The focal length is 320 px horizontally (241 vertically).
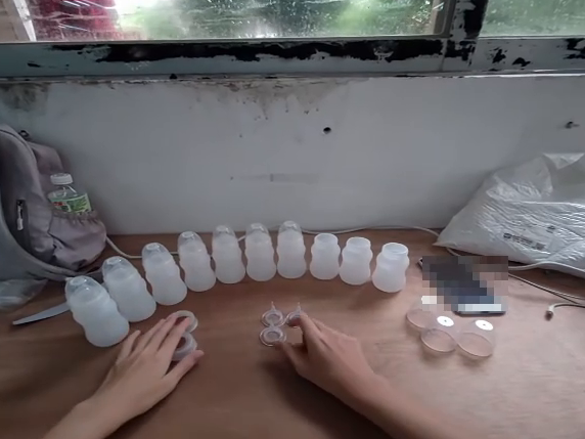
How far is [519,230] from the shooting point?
60.1 centimetres

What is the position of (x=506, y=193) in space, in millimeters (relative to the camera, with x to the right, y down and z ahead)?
(426, -69, 656)

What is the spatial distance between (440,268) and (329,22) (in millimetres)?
6770

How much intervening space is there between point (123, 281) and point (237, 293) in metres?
0.180

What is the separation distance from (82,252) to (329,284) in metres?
0.469

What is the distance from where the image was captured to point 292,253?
1.815 feet

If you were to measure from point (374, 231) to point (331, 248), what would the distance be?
0.772 feet

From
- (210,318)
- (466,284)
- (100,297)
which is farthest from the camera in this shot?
(466,284)

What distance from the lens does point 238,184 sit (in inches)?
26.49

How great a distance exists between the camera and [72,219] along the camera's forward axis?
58.7 centimetres

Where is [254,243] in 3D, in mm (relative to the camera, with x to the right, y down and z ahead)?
(-64, 53, 540)

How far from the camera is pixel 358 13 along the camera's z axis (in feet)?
16.805

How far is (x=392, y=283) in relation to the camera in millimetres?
530

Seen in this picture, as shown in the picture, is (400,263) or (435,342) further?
(400,263)

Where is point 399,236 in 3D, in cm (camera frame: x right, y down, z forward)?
(23.3, 4.8, 71.8)

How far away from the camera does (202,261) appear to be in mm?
526

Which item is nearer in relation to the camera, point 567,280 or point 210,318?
point 210,318

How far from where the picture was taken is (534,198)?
68.6 cm

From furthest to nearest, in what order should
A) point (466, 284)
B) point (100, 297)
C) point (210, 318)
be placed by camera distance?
1. point (466, 284)
2. point (210, 318)
3. point (100, 297)

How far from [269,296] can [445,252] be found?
1.223 ft

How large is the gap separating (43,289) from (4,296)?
0.051m

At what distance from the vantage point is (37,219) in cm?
55.5
